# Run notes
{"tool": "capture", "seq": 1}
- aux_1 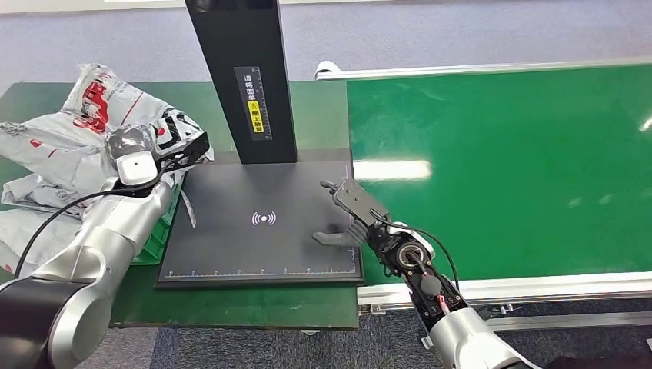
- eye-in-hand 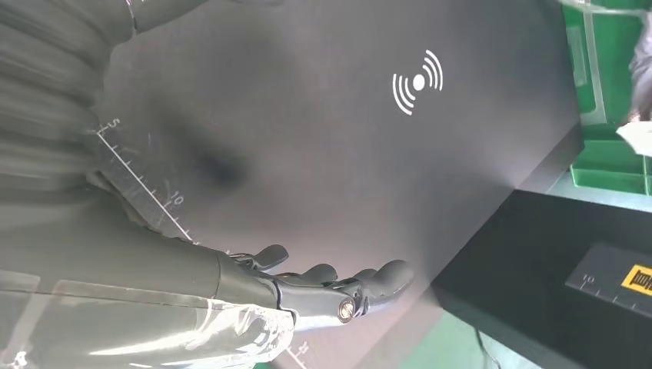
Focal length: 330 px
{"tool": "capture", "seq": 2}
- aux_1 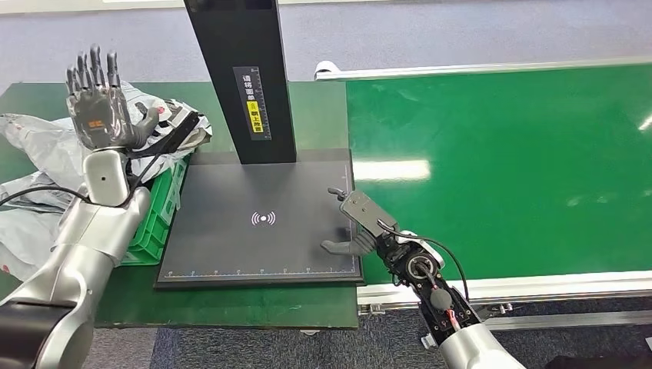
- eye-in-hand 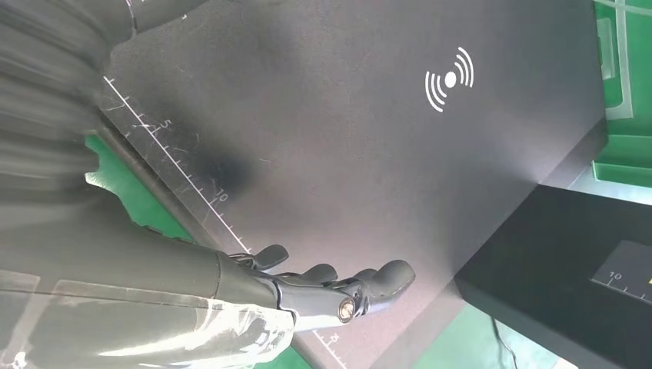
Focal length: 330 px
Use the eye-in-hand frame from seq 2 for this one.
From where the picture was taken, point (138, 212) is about 0.196 meters away.
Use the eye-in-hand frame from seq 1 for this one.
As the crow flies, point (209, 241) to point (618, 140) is 0.461 meters.
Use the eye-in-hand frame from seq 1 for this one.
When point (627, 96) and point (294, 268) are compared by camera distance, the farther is point (627, 96).
